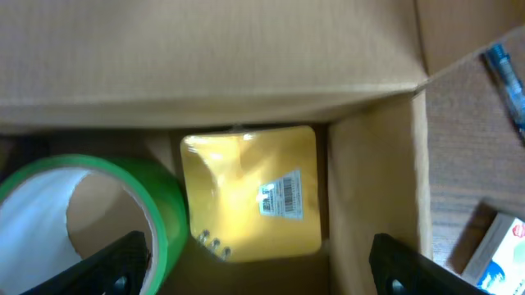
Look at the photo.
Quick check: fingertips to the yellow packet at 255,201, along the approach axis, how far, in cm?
5.7
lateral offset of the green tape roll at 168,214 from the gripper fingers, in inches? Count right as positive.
-1.9
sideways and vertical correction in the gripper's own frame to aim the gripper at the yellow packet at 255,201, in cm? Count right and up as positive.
[-0.3, -2.3]
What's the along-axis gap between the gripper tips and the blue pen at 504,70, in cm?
10.9
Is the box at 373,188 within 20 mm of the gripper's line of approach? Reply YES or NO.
NO
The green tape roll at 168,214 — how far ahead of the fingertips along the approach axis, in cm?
3.8
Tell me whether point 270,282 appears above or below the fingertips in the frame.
below
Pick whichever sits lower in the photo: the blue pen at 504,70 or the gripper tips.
the gripper tips
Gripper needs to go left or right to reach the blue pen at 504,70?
right
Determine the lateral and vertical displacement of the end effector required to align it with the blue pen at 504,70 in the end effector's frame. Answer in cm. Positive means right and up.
[16.1, 4.5]
